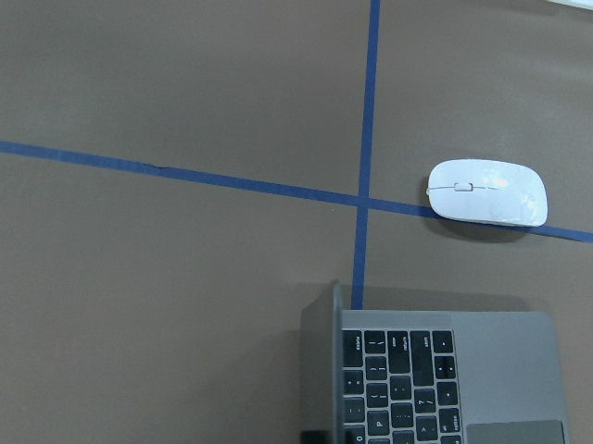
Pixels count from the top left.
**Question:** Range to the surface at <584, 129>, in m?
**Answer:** around 0.439 metres

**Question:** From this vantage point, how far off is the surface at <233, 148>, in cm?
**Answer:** around 38.9 centimetres

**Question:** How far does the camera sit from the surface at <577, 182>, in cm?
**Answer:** around 42.3 centimetres

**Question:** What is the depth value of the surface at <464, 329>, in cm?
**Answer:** around 33.2 centimetres

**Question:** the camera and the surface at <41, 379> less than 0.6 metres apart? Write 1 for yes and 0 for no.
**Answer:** 1

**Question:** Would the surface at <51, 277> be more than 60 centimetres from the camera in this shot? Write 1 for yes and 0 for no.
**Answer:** 0

